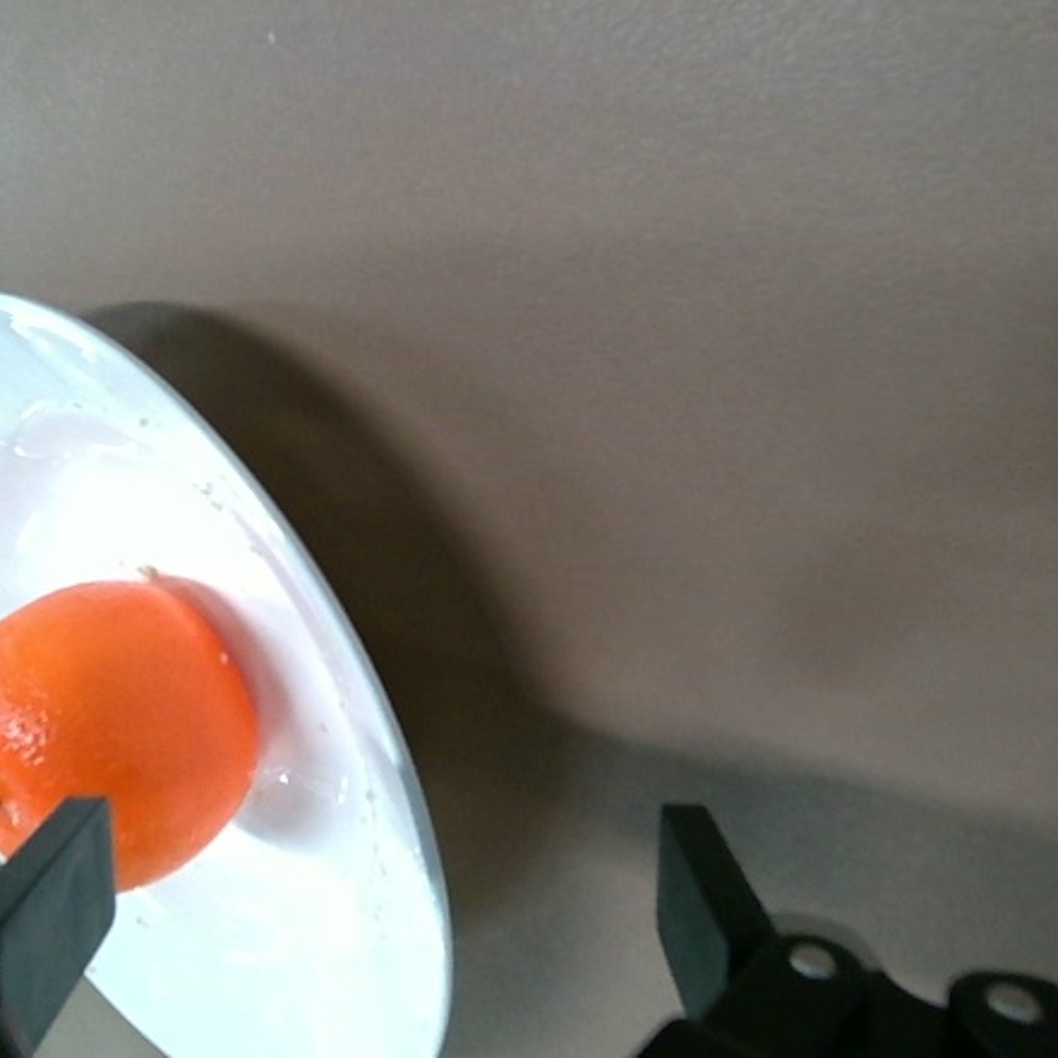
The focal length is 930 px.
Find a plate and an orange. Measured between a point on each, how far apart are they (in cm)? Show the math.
Plate: at (29, 464), depth ≈ 25.5 cm
Orange: at (104, 687), depth ≈ 20.5 cm
Offset across the image ≈ 6.4 cm
Depth offset = 25.5 - 20.5 = 5.0 cm
Distance = √(offset across the image² + depth offset²) = √(6.4² + 5.0²) = 8.1 cm
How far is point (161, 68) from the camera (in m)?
0.190
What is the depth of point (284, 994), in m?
0.236
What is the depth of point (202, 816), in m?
0.216
